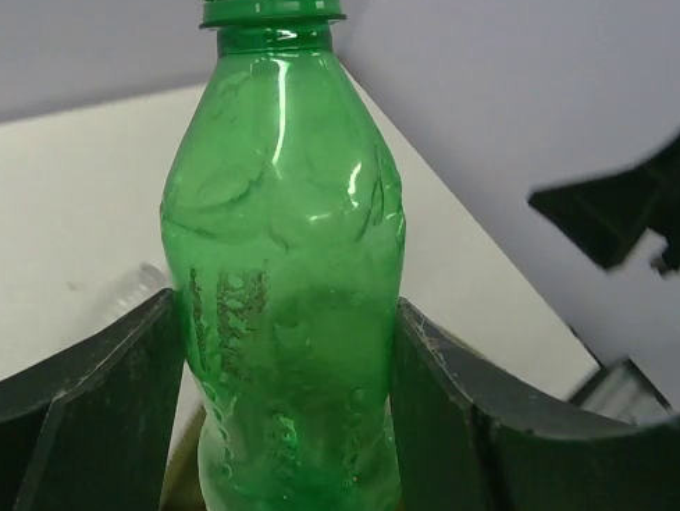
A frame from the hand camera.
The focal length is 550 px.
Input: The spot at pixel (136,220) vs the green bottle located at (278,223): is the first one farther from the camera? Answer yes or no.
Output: yes
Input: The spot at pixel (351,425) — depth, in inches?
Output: 5.3 in
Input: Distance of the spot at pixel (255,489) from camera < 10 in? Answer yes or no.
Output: yes
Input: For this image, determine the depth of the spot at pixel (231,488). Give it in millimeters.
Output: 147 mm
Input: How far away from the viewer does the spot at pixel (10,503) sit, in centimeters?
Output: 5.9 cm
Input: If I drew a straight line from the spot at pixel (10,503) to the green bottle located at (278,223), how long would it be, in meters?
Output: 0.067 m
